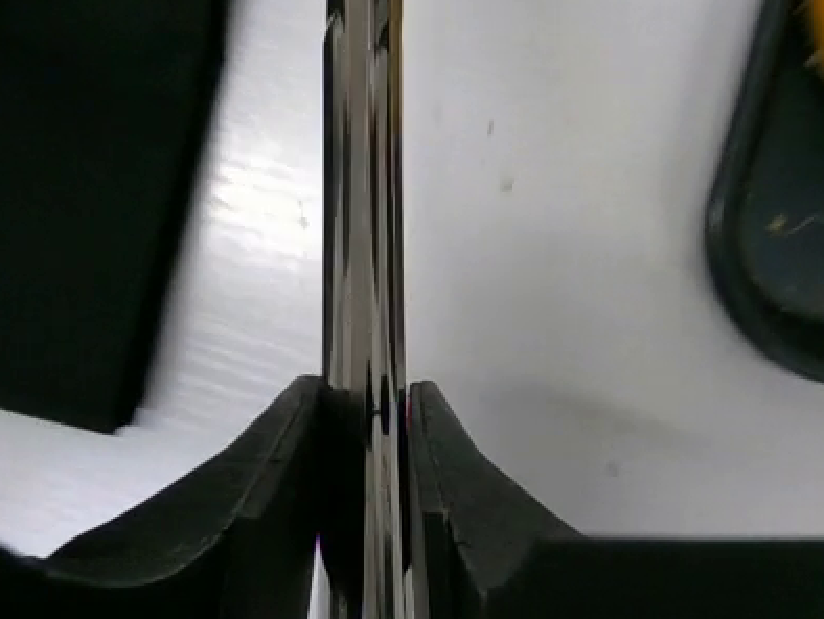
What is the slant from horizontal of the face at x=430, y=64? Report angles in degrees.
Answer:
0
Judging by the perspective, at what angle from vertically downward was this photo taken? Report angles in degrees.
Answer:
4
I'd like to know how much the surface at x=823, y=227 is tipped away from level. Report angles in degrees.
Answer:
1
